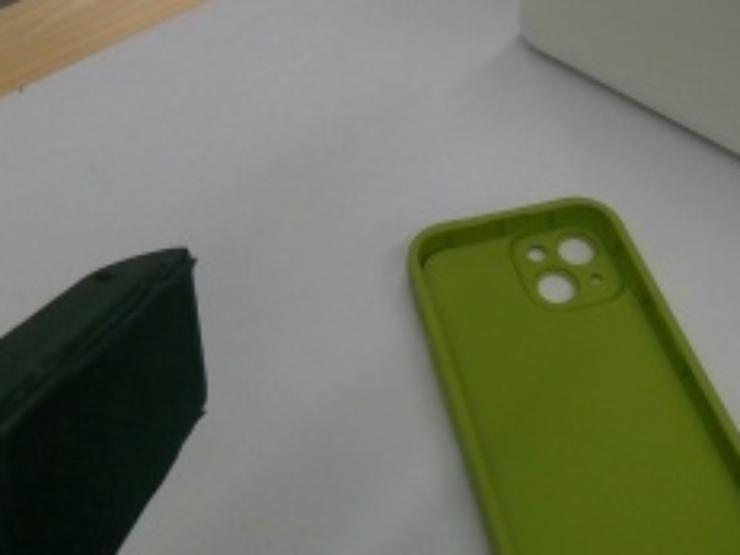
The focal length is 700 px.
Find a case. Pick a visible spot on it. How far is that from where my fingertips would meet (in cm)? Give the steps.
Where the fingertips would meet: pixel (519, 275), depth ≈ 11.4 cm
Case: pixel (598, 387), depth ≈ 21.2 cm
Forward = object depth − fingertip depth = 21.2 − 11.4 = 9.8 cm
Right of the fingertips ≈ 3.2 cm
Down from the fingertips ≈ 4.1 cm
Straight-line distance = √(forward² + right² + down²) = √(9.8² + 3.2² + 4.1²) = 11.1 cm
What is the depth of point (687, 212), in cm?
26.2
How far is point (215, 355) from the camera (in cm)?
21.6
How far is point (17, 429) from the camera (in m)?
0.055
